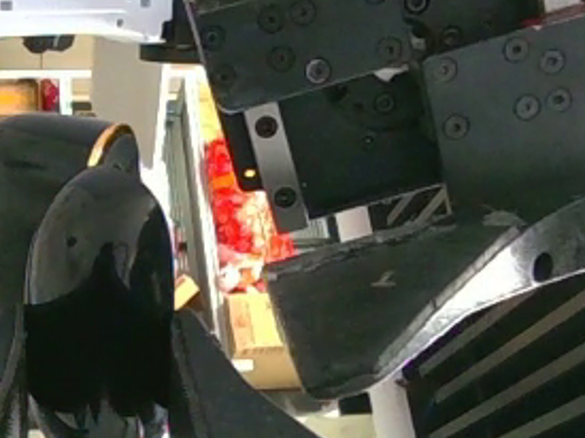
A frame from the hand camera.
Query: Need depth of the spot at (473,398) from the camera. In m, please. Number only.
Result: 4.0
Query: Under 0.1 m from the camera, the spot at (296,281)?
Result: no
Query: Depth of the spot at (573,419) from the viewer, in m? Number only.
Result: 3.4
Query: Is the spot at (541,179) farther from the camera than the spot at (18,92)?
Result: no
